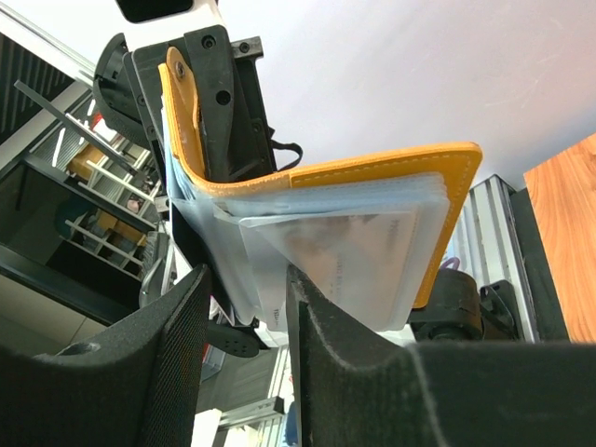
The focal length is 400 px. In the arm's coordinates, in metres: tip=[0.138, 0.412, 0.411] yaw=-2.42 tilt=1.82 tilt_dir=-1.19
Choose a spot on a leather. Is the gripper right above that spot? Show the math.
Leather: at (451, 158)
Where the gripper would land: below the picture
Offset right in the picture ≈ 0.076 m
Offset up in the picture ≈ -0.007 m, after correcting for the viewing angle (in raw pixels, the point is above the landing spot)
Picture right, in the arm's axes = (cos(yaw), sin(yaw)) = (cos(-2.42), sin(-2.42)) = (-0.751, -0.661)
Picture up, in the arm's axes = (-sin(yaw), cos(yaw)) = (0.661, -0.751)
Move = offset right * picture right + offset up * picture up = 0.076 * (-0.751, -0.661) + (-0.007) * (0.661, -0.751) = (-0.062, -0.045) m
Goal = tip + move = (0.138, 0.412) + (-0.062, -0.045) = (0.076, 0.367) m
Length of the move = sqrt((-0.062)^2 + (-0.045)^2) = 0.077 m
Lined up (within 0.02 m)? 0.077 >= 0.02, so no
